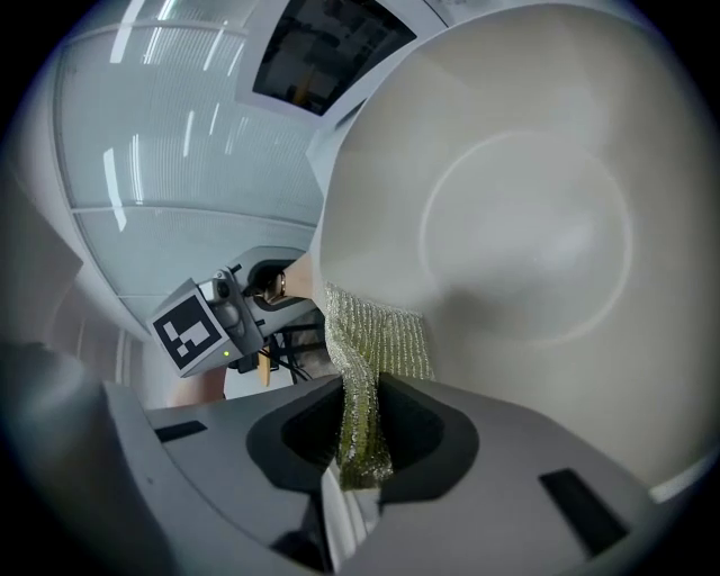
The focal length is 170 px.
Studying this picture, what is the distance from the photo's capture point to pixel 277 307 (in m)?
0.187

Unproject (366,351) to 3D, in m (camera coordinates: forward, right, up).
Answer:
(0.110, 0.001, -0.043)

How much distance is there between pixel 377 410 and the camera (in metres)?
0.086

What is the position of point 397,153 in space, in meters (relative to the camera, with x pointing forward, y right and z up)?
(0.142, 0.033, 0.134)

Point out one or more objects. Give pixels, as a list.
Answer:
- yellow-green mesh scrubber [378, 344]

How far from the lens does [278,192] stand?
3.452ft

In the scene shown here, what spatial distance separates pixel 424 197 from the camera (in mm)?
161

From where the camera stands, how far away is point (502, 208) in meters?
0.110

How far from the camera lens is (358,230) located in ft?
0.560

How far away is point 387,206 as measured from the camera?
16.7 centimetres

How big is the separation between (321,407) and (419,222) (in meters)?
0.180

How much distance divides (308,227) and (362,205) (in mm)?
1428

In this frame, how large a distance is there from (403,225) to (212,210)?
1.442 meters

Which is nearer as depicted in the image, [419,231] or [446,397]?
[446,397]

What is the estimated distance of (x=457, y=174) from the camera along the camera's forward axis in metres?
0.136

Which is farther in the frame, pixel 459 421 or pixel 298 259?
pixel 298 259

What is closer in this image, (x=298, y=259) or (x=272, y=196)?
(x=298, y=259)

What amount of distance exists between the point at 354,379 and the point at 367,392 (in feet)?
0.033
